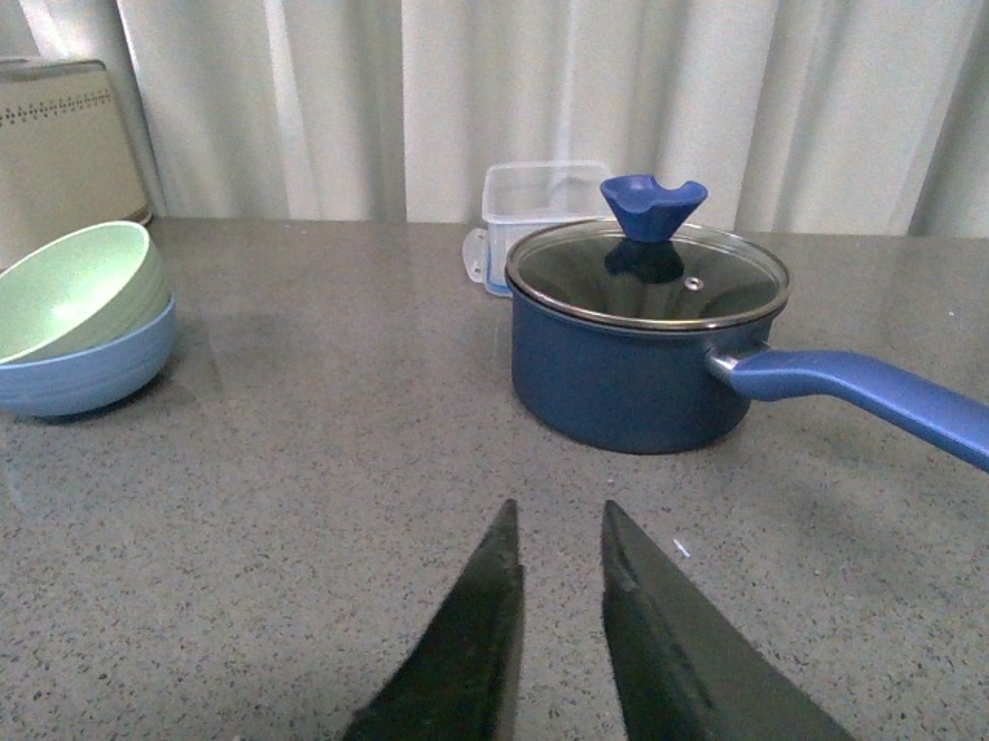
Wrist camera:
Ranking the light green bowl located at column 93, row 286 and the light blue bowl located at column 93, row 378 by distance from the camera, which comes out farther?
The light green bowl
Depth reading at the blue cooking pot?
30.8 centimetres
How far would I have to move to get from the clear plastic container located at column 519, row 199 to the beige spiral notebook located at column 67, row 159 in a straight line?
47.3 centimetres
